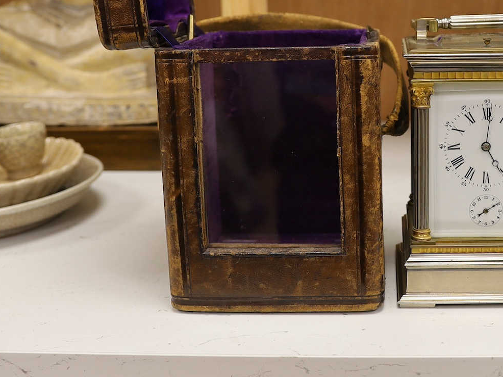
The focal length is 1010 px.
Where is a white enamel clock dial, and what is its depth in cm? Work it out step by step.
Position in the image: (484, 159)
Opposite edges: (483, 234), (488, 82)
Apparent span = √((488 − 483)² + (234 − 82)²) = 152 px
True span ≈ 9.4 cm
Depth = focal length × true span / apparent span = 1010 × 9.4 / 152 = 62.5 cm
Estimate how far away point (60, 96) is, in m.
0.91
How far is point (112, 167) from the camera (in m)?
0.90
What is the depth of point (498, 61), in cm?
60.6
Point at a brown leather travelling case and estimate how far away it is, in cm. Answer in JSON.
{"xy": [238, 105], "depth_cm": 62.4}
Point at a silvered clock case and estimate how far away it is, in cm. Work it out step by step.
Position in the image: (495, 162)
Opposite edges: (478, 301), (489, 15)
Apparent span = √((489 − 478)² + (301 − 15)²) = 286 px
True span ≈ 17.7 cm
Depth = focal length × true span / apparent span = 1010 × 17.7 / 286 = 62.5 cm
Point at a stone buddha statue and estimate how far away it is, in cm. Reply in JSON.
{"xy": [59, 33], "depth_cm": 93.0}
